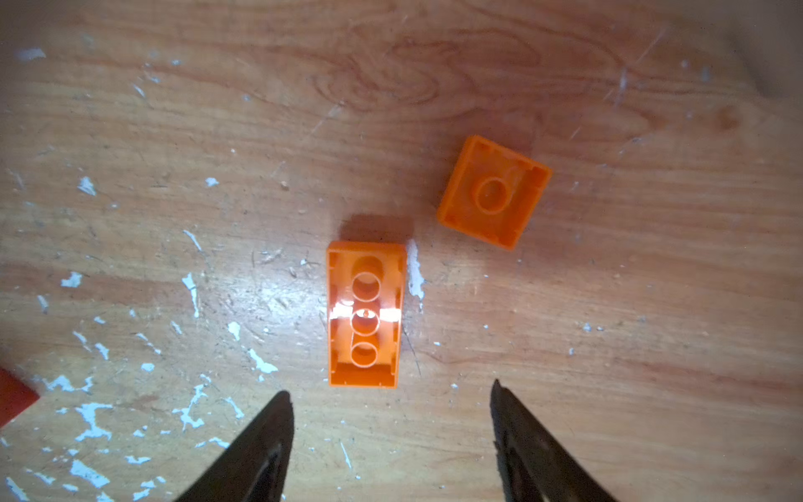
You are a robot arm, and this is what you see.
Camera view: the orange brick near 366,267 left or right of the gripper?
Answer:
left
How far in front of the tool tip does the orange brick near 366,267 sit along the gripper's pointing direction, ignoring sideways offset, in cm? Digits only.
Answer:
3.7
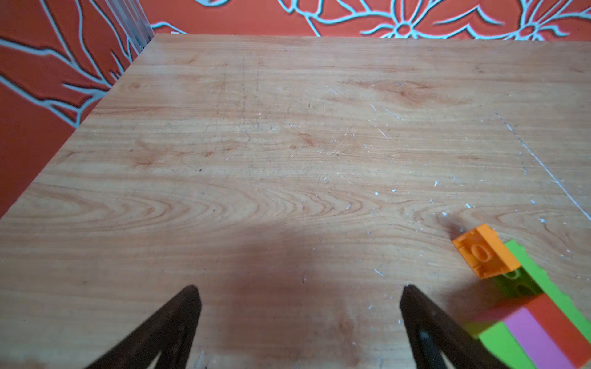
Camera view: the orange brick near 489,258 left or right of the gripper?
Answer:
right
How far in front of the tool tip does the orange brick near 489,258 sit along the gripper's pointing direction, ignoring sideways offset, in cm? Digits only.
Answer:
5.1
